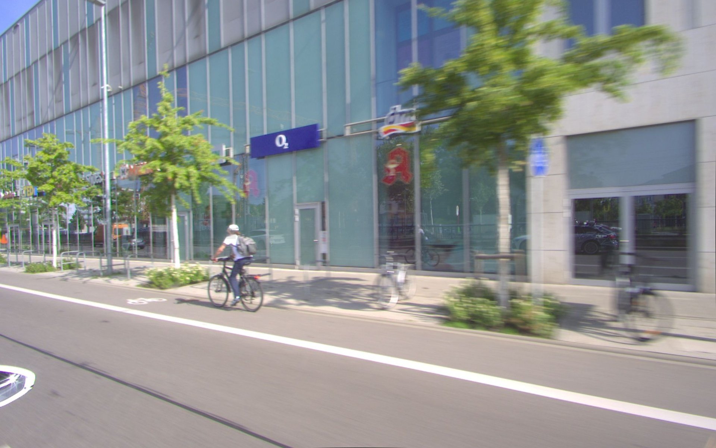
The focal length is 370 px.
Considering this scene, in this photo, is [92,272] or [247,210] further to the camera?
[247,210]

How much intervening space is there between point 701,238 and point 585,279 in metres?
2.30

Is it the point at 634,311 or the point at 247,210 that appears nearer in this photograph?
the point at 634,311

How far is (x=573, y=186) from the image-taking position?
901cm

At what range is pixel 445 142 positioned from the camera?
7.25 metres

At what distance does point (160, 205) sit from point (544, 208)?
1180 cm

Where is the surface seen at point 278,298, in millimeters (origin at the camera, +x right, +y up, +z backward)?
(-1922, -1575, -8835)

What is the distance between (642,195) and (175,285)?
1270cm

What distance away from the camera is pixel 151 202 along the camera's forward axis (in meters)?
12.6

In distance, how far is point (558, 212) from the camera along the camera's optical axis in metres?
9.12

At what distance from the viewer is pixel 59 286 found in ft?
37.6

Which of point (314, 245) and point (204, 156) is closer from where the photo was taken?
point (204, 156)

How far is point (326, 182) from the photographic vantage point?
13.2m

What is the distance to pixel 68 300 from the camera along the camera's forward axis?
29.5ft

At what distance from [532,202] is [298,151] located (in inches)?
330

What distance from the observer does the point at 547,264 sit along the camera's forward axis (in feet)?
30.4

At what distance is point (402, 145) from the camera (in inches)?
290

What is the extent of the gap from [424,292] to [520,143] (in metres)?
3.92

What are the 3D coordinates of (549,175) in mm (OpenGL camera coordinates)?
(4799, 1338, -9195)

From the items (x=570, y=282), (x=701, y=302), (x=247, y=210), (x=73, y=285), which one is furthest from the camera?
(x=247, y=210)

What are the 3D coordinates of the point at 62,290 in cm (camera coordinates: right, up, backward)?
(-866, -167, -1070)

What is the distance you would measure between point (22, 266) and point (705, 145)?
1073 inches

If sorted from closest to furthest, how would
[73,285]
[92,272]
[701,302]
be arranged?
[701,302]
[73,285]
[92,272]
